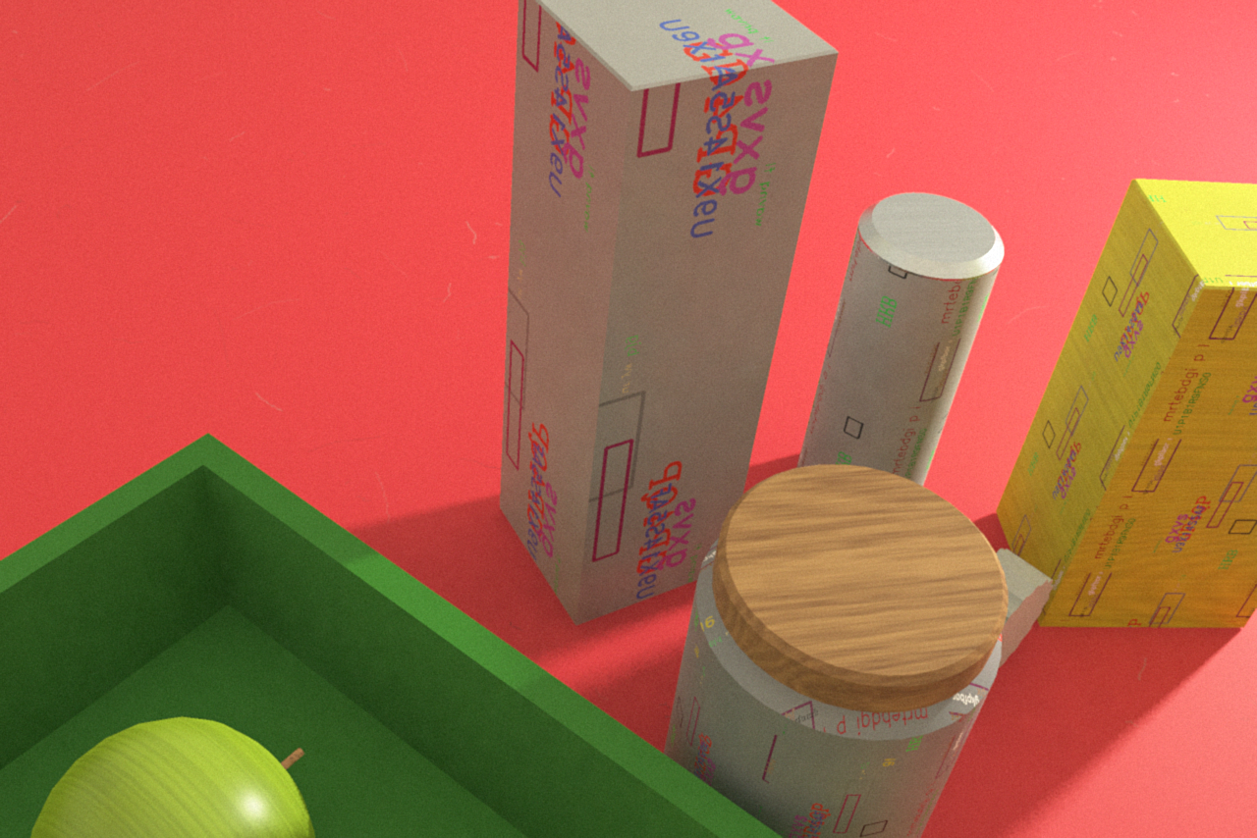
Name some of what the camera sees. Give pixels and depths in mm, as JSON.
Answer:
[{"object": "box", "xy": [1151, 424], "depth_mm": 433}]

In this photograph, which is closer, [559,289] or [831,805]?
[831,805]

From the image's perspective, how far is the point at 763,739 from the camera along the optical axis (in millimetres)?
341

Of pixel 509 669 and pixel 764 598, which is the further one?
pixel 509 669

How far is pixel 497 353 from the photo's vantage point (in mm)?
599

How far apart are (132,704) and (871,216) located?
310mm

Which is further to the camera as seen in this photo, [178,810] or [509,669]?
[509,669]

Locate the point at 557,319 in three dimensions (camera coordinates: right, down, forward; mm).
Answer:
(-23, -33, 420)

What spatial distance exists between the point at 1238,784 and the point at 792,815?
7.97 inches

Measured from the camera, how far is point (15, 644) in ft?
1.293

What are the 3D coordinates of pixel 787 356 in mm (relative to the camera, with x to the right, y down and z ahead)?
(76, -30, 617)

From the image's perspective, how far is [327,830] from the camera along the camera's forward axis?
0.411 meters

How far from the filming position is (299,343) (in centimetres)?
59.1

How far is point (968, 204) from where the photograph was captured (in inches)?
28.99

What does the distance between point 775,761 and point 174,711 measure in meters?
0.215

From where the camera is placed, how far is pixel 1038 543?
0.508 metres

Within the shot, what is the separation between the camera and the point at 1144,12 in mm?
964

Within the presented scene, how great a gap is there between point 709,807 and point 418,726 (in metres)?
0.119
